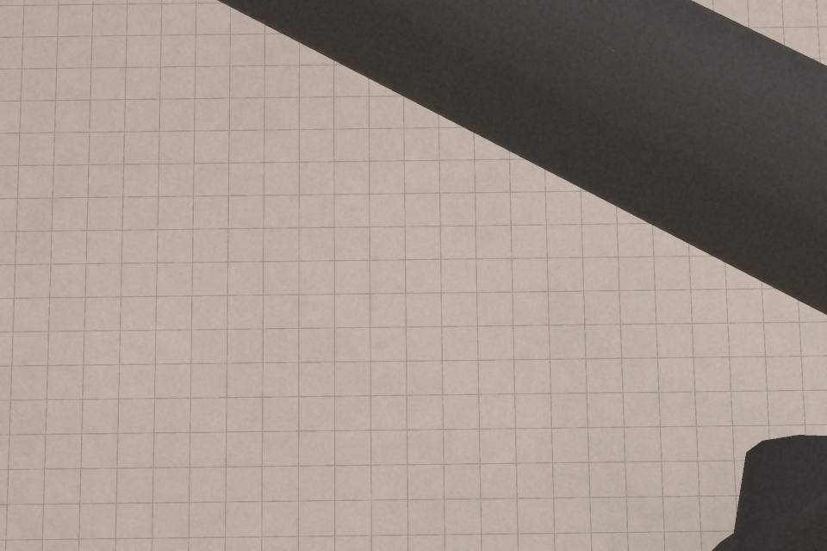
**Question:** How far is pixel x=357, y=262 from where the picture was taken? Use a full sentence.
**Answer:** From the viewpoint of this photo, pixel x=357, y=262 is 106.7 cm away.

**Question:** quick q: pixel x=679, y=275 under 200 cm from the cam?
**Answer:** yes

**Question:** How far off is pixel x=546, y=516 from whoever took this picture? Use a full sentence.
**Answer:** In this image, the depth of pixel x=546, y=516 is roughly 103.7 cm.

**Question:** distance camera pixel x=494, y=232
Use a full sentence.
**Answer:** In this image, the depth of pixel x=494, y=232 is roughly 107.0 cm.

